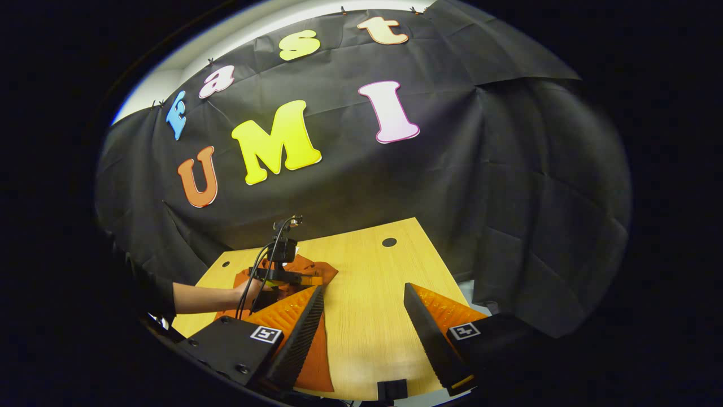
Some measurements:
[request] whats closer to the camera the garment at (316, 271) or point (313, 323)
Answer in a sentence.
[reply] Of point (313, 323) and the garment at (316, 271), the one nearer the lens is point (313, 323).
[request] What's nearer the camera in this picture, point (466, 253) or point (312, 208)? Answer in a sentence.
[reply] Measured from the camera, the closer of point (466, 253) and point (312, 208) is point (312, 208).
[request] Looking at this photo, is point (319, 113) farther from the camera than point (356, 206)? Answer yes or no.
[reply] No
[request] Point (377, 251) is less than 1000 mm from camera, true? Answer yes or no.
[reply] Yes
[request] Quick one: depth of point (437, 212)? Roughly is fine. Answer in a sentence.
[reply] From the lens, point (437, 212) is about 790 mm away.
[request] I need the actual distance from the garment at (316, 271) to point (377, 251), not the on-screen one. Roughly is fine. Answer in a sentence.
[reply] distance from the garment at (316, 271) to point (377, 251) is roughly 233 mm
